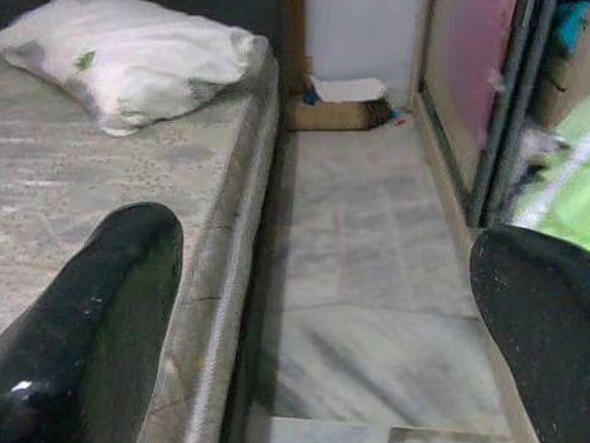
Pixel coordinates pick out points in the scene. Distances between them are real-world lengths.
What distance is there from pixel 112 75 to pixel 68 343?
91.4 centimetres

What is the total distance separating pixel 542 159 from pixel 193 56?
25.96 inches

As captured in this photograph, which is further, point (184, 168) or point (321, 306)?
point (321, 306)

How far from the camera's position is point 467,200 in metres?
1.200

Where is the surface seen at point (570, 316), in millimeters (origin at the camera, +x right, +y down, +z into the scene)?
(38, 13, 72)

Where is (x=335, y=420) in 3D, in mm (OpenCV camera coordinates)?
(71, 350, 918)

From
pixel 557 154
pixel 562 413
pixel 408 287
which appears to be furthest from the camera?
pixel 408 287

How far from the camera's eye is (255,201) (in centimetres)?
93.8

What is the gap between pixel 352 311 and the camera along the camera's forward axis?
3.623 ft

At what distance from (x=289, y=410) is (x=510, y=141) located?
2.193 ft

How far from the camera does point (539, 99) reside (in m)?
1.038

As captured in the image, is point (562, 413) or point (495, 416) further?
point (495, 416)

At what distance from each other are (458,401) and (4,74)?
115.4cm

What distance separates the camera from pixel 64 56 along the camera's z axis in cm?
95.9

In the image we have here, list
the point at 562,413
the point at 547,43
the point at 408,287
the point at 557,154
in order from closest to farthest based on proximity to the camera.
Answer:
1. the point at 562,413
2. the point at 557,154
3. the point at 547,43
4. the point at 408,287

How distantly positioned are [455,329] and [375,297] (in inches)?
6.96

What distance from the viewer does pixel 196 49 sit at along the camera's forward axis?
94.5 cm

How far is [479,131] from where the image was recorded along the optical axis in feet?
3.669

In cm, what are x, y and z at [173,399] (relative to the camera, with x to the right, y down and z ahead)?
(-12.2, 17.9, 52.7)

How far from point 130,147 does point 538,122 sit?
0.794m

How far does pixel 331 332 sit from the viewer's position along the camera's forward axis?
106.0cm

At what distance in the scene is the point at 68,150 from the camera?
876 mm

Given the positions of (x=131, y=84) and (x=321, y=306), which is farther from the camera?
(x=321, y=306)
